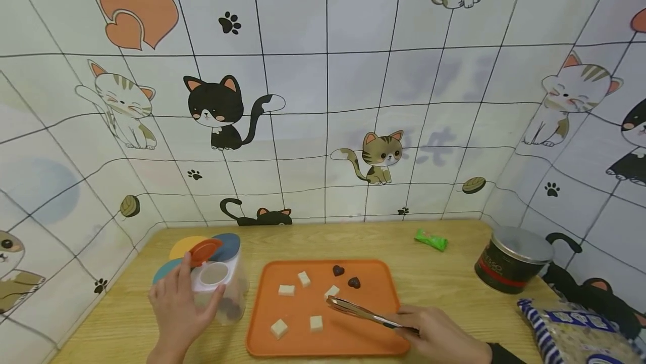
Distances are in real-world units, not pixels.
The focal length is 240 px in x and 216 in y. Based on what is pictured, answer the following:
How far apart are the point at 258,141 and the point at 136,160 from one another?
0.303 m

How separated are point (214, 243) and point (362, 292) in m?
0.327

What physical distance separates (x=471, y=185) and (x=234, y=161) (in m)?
0.631

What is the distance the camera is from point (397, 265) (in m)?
0.594

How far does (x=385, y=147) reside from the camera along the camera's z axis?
59.8 cm

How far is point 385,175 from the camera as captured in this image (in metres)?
0.648

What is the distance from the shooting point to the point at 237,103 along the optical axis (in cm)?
47.7

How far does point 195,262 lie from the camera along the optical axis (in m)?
0.403

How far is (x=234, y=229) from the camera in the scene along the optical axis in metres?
0.727

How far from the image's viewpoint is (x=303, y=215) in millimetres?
716

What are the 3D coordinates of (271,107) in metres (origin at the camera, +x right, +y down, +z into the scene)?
(-0.097, -0.171, 0.489)

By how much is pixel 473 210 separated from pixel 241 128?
0.697m

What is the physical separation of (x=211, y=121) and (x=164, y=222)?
0.413m

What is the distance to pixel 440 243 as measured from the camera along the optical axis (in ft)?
2.089

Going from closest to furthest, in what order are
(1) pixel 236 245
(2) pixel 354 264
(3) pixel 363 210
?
(1) pixel 236 245
(2) pixel 354 264
(3) pixel 363 210

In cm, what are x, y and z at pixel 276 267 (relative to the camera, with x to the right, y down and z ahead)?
(-10.3, 22.4, 57.6)

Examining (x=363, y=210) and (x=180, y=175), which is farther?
(x=363, y=210)

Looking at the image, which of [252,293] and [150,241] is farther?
[150,241]

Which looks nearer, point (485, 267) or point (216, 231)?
point (485, 267)

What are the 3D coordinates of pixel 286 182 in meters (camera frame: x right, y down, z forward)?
(-0.085, -0.002, 0.616)

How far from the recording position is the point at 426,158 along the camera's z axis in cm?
63.0

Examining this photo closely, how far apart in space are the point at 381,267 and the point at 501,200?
39.2cm

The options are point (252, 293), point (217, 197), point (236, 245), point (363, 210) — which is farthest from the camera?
point (363, 210)
